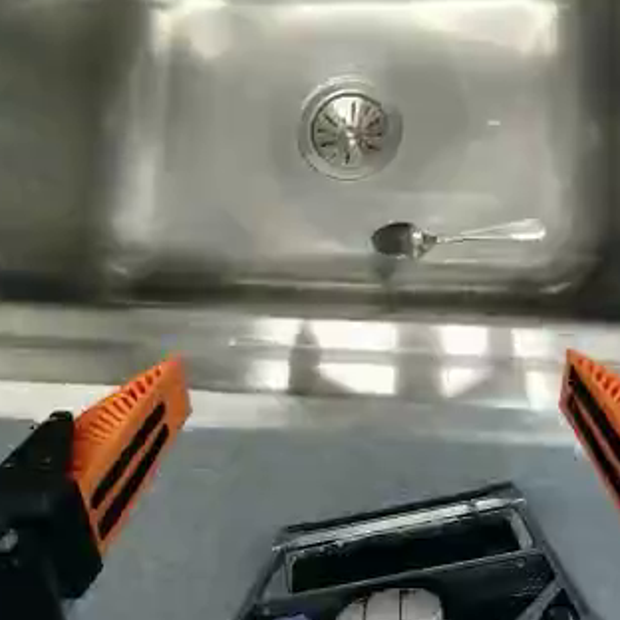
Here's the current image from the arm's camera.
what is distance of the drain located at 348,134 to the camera approximately 48.9 cm
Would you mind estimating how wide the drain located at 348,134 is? approximately 10.8 cm
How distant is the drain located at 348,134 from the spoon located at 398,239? approximately 12.3 cm
